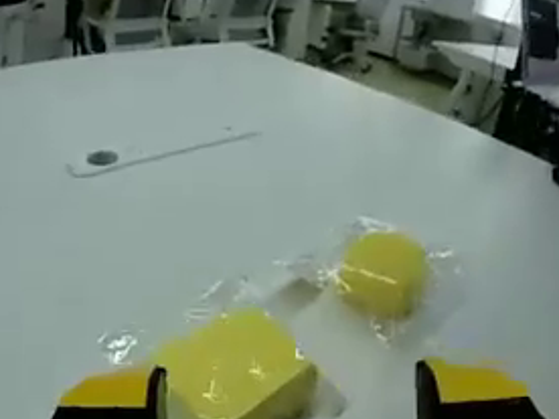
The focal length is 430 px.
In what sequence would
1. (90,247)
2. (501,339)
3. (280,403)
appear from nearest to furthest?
(280,403) → (501,339) → (90,247)

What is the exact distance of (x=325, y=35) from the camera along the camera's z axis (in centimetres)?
466.1

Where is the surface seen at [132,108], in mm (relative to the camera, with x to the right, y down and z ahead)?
(-255, -171, 697)

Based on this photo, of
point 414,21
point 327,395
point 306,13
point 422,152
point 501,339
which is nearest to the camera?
point 327,395

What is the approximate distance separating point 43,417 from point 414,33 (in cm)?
523.8

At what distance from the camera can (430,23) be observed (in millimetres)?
4557

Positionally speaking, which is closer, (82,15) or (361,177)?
(361,177)

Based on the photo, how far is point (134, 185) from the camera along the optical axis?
0.485 m

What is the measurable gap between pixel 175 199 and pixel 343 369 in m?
0.270

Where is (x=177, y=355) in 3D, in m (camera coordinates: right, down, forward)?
(-0.063, 0.091, 0.250)

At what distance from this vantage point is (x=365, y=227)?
0.471 metres

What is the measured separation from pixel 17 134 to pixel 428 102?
149.74 inches

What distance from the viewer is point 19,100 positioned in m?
0.675

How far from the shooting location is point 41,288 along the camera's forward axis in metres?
0.322

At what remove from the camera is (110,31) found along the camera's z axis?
249.5 centimetres

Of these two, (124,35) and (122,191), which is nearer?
(122,191)

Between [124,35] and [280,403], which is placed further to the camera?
[124,35]

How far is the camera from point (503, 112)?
98.5 cm

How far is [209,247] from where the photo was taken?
0.407 m

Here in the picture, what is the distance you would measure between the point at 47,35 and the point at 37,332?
3.028 meters

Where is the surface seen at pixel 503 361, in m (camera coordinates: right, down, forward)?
(0.188, 0.134, 0.315)

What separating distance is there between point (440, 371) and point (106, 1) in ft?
10.100

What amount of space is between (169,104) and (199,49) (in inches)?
20.08
